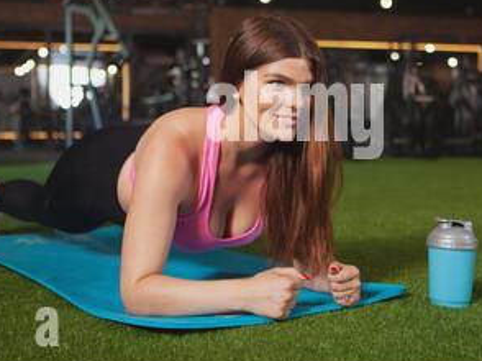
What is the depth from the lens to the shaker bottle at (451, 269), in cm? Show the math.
Opposite edges: (451, 219), (451, 308)
Actual size across the view: about 19.6 cm
Size in the image = 308 - 219 = 89 px
Focal length: about 810 px
Depth = focal length * actual size / size in the image = 810 * 19.6 / 89 = 178.4 cm
